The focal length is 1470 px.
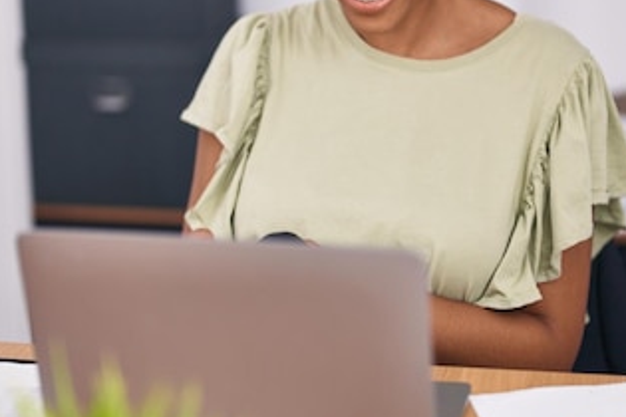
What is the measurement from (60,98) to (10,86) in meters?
0.21

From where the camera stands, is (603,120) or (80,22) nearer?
(603,120)

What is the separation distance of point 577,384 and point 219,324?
46 centimetres

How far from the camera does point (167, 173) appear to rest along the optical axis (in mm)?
2927

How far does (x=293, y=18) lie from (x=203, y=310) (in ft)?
2.67

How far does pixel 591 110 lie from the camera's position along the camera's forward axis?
5.76ft

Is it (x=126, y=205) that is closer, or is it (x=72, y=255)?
(x=72, y=255)

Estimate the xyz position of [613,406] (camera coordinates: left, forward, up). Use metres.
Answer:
(-0.28, 1.39, -0.19)

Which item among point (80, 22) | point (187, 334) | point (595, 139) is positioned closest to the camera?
point (187, 334)

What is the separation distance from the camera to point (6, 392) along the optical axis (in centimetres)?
147

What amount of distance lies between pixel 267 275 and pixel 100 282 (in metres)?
0.14

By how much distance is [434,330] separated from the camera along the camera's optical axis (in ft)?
5.36

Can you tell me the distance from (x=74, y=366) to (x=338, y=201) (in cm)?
61

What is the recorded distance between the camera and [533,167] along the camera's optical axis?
1736 mm

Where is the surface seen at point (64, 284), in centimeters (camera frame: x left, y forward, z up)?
(20, 118, -6)

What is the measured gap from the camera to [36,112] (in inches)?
117

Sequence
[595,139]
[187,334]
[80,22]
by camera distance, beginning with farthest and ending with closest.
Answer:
[80,22]
[595,139]
[187,334]

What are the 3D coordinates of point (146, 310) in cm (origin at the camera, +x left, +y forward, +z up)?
(13, 117, -8)

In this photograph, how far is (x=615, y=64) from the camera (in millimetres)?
2933

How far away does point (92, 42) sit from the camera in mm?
2924

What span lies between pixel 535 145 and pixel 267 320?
2.26 feet

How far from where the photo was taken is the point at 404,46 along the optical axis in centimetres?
181

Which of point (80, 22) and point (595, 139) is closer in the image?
point (595, 139)
